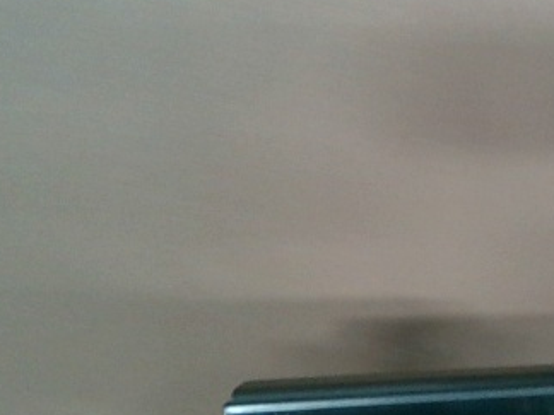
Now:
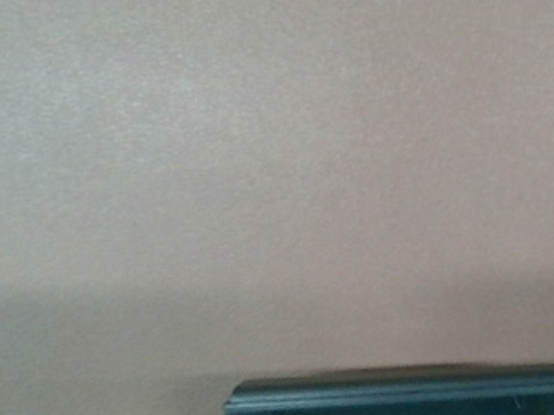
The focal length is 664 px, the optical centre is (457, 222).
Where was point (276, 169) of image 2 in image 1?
out of view
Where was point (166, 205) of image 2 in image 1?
out of view
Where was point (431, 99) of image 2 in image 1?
out of view
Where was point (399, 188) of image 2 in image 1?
out of view
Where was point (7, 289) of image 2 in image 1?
[448, 309]
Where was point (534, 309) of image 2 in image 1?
out of view
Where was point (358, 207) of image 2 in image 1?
out of view
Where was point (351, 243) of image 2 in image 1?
out of view
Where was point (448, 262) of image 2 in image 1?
out of view
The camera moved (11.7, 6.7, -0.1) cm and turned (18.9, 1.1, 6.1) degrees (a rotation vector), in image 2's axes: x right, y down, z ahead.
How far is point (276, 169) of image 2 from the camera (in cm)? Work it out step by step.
Same point in image 1: out of view, so can't triangulate
Estimated depth: about 17.1 cm
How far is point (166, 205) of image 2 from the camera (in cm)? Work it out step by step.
Same point in image 1: out of view, so can't triangulate
Estimated depth: about 17.1 cm
